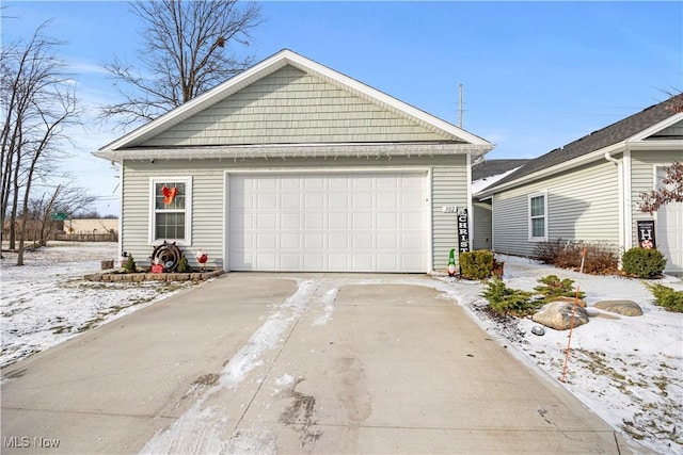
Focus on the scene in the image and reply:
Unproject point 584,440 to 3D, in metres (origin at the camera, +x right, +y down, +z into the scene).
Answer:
(1.59, 1.40, 2.16)

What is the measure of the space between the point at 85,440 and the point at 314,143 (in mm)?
7346

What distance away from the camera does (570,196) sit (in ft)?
33.9

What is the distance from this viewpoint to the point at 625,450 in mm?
2090

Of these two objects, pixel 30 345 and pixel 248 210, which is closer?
pixel 30 345

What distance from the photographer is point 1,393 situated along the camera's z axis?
110 inches

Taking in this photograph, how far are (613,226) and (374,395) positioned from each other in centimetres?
909

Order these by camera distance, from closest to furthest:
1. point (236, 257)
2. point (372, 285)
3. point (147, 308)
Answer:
point (147, 308) → point (372, 285) → point (236, 257)

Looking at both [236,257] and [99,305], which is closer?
[99,305]

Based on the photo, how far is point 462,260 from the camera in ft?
24.2

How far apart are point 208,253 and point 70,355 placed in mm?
4889

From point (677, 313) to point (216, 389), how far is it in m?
5.88

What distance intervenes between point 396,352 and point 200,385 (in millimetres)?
1944

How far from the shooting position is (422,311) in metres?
4.97

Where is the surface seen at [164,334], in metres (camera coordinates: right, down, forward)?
(-2.22, 1.34, 4.14)

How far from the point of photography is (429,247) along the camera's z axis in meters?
8.03

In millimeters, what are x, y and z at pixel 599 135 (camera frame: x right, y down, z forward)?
(8842, -3149, 11305)

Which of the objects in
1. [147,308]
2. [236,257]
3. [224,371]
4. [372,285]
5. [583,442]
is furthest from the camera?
[236,257]

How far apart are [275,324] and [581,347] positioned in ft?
11.7

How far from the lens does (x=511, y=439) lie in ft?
7.13

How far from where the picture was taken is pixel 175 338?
13.1 ft

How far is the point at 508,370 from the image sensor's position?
10.3ft

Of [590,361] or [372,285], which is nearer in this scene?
[590,361]
